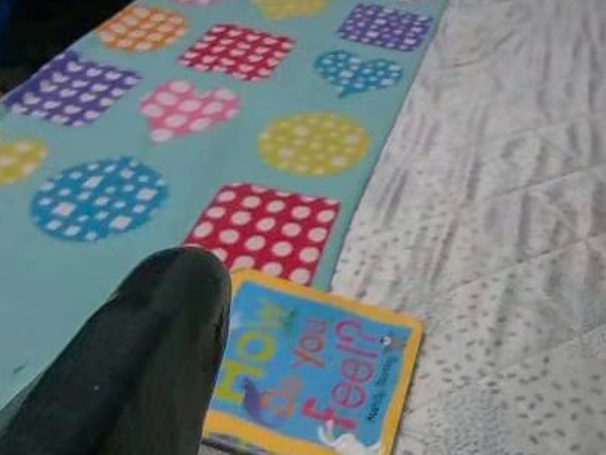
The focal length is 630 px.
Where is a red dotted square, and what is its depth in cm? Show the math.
Location: (259, 227)
Edge pixels: (200, 218), (324, 243)
Size in the image = sqrt((324 - 200)^2 + (243 - 218)^2) = 126 px
Actual size ≈ 13.1 cm
Depth = focal length * actual size / size in the image = 630 * 13.1 / 126 = 65.5 cm
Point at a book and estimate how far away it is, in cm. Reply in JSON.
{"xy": [315, 367], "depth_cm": 51.7}
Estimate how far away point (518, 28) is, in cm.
103.8
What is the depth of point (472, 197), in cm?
70.6
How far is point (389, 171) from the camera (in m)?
0.728
